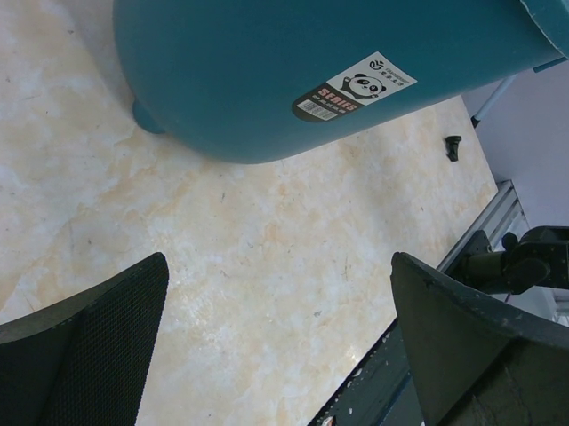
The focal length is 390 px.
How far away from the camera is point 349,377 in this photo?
0.414 m

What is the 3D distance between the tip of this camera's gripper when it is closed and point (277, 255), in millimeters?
233

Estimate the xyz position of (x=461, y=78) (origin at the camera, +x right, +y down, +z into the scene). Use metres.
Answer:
(0.082, -0.063, 0.179)

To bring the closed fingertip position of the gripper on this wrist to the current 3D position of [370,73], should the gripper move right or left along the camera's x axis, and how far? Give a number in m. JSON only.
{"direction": "right", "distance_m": 0.043}

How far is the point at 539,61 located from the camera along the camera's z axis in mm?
164

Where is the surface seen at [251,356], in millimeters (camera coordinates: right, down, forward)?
(-30, 128, 341)

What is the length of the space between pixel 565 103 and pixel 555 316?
0.441 meters

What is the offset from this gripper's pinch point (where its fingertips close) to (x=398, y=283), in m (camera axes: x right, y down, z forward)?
(0.043, 0.006, -0.009)

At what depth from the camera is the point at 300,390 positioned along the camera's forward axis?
1.206 feet

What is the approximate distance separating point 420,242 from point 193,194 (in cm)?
35.2

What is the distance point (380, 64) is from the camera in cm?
17.5

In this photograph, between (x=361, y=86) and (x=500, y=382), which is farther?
(x=361, y=86)

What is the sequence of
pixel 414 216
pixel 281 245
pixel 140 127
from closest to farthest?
1. pixel 140 127
2. pixel 281 245
3. pixel 414 216

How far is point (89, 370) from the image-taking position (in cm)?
8.7

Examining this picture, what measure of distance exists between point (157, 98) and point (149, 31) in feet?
0.154

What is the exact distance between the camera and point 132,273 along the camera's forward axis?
0.117 m

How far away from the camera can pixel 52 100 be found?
276 millimetres

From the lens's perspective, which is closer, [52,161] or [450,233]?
[52,161]

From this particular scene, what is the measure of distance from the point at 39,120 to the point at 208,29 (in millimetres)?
152

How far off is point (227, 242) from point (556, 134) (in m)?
0.672

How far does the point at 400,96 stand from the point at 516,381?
16.2 cm

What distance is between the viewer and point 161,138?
1.066 feet

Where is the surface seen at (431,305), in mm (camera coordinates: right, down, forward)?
(42, 26, 110)

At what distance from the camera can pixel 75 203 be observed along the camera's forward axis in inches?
10.73

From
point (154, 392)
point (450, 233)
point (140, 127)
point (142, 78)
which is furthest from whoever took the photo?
point (450, 233)

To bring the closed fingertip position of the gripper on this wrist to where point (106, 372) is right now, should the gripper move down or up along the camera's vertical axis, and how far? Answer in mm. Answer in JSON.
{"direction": "down", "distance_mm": 21}

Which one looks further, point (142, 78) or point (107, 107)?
point (107, 107)
